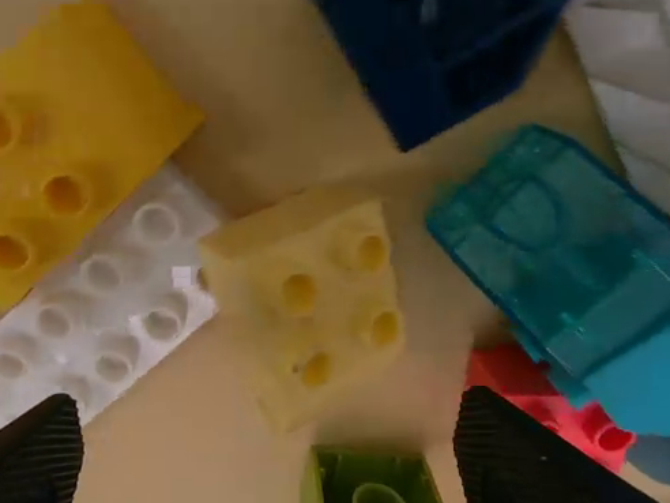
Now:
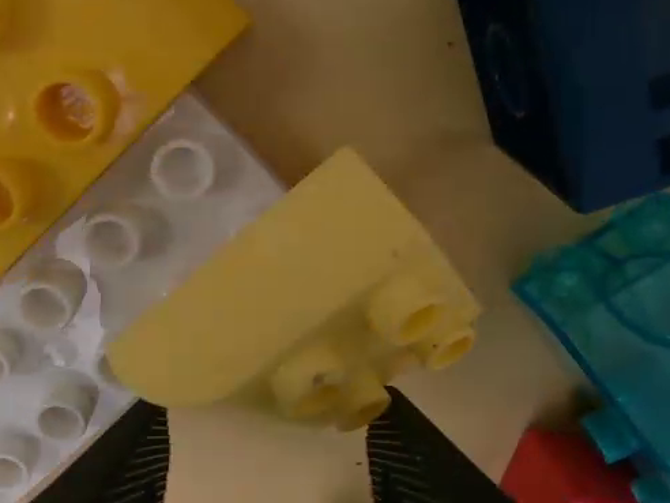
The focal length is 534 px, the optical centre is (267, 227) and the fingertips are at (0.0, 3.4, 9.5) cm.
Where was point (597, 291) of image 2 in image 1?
[479, 216]
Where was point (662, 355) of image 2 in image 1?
[533, 258]
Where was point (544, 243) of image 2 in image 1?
[442, 186]
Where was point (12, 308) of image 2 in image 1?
[31, 323]
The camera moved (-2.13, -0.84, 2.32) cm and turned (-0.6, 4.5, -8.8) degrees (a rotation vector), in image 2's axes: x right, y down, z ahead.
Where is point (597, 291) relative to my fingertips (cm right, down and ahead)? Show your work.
In image 1: (479, 216)
Lens distortion: small
Without the rotation = (479, 216) rotated by (0.6, -4.5, 8.8) degrees = (432, 239)
Parallax in x = 432 − 597 = -165 px
Pixels from centre = 432 − 267 = 165 px
Depth = (focal length × move right − pixels from centre × move ahead) ÷ parallax = (534 × (-2.13) − 165 × 2.32) ÷ (-165) = (-1137.42 − 382.8) ÷ (-165) = -1520.22 ÷ (-165) = 9.2 cm
Right of the camera = (x − centre x) × depth ÷ focal length = (597 − 267) × 9.2 ÷ 534 = 5.7 cm
Down from the camera = (y − centre y) × depth ÷ focal length = (291 − 227) × 9.2 ÷ 534 = 1.1 cm
Offset = (right, down, depth) − fingertips = (5.7, 1.1, 9.2) − (0.0, 3.4, 9.5) = (5.7, -2.3, -0.3) cm
Is that point where the fingertips would close? no
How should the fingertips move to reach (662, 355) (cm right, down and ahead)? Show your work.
In image 1: (533, 258)
Lens distortion: small
Without the rotation = (533, 258) rotated by (0.6, -4.5, 8.8) degrees = (475, 287)
Parallax in x = 475 − 662 = -187 px
Pixels from centre = 475 − 267 = 208 px
Depth = (focal length × move right − pixels from centre × move ahead) ÷ parallax = (534 × (-2.13) − 208 × 2.32) ÷ (-187) = (-1137.42 − 482.56) ÷ (-187) = -1619.98 ÷ (-187) = 8.7 cm
Right of the camera = (x − centre x) × depth ÷ focal length = (662 − 267) × 8.7 ÷ 534 = 6.4 cm
Down from the camera = (y − centre y) × depth ÷ focal length = (355 − 227) × 8.7 ÷ 534 = 2.1 cm
Offset = (right, down, depth) − fingertips = (6.4, 2.1, 8.7) − (0.0, 3.4, 9.5) = (6.4, -1.3, -0.8) cm
Is that point where the fingertips would close? no
